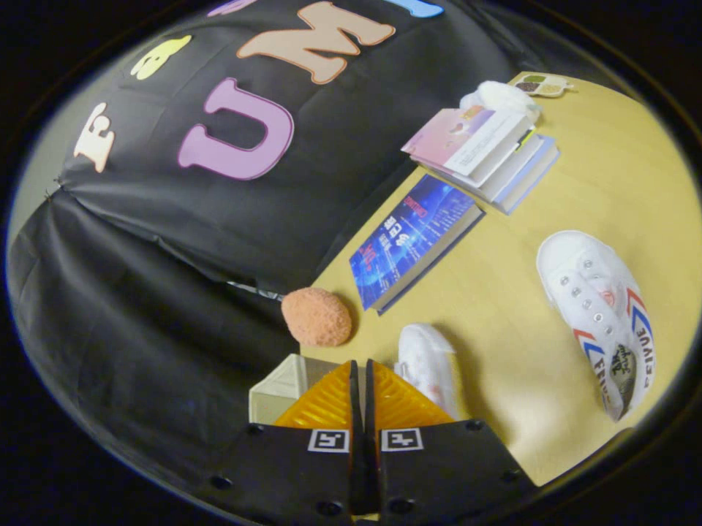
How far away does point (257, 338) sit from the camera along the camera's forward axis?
66.7 centimetres

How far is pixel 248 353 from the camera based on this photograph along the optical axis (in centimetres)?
62.0

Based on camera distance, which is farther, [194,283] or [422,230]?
[194,283]

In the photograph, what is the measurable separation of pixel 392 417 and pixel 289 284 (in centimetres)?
78.5

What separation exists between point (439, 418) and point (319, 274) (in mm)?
731

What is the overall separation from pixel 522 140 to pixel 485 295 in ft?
0.860

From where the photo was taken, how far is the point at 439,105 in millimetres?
486

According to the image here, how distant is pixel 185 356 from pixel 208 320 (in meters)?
0.153

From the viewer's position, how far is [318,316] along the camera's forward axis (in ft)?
1.417

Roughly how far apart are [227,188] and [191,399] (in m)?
0.671

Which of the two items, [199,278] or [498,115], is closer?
[498,115]

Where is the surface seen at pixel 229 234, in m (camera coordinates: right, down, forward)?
(-0.381, -0.104, 0.683)

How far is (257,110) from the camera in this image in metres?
0.464

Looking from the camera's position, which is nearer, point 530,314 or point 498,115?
point 530,314

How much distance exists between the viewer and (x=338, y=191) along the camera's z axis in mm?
661

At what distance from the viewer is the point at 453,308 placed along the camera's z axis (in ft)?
0.993

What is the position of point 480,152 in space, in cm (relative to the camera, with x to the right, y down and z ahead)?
(17.0, -17.3, 25.4)

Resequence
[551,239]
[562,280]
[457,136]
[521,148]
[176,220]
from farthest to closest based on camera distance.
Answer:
[176,220] → [457,136] → [521,148] → [551,239] → [562,280]

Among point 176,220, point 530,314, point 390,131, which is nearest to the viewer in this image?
point 530,314

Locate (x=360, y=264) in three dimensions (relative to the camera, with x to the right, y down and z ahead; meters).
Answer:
(0.020, 0.004, 0.483)

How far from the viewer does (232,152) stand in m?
0.535

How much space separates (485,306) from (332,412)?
0.252 meters

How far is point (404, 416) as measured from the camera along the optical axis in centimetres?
8.0
